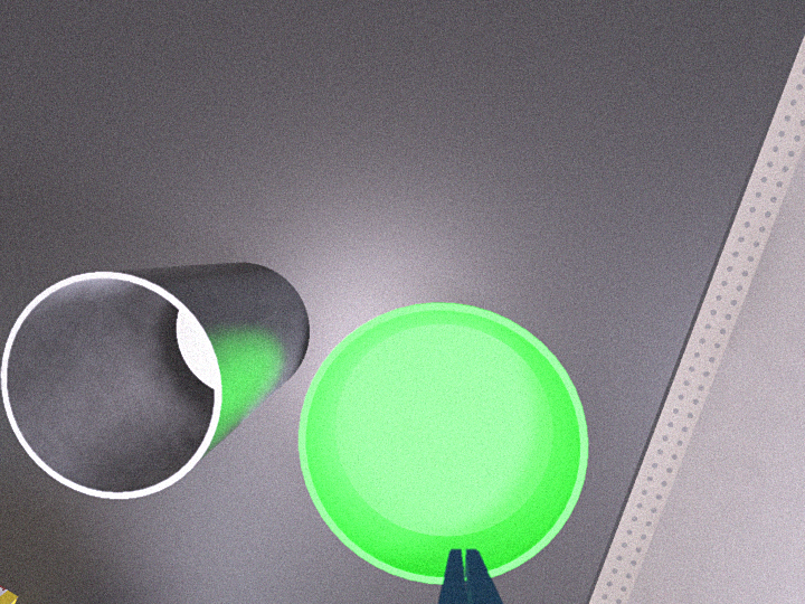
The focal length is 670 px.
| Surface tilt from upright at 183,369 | 3° |
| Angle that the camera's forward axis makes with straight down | 8° |
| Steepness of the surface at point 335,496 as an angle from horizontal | 66° |
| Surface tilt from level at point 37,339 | 89° |
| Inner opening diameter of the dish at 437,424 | 82 mm |
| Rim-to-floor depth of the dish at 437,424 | 15 mm |
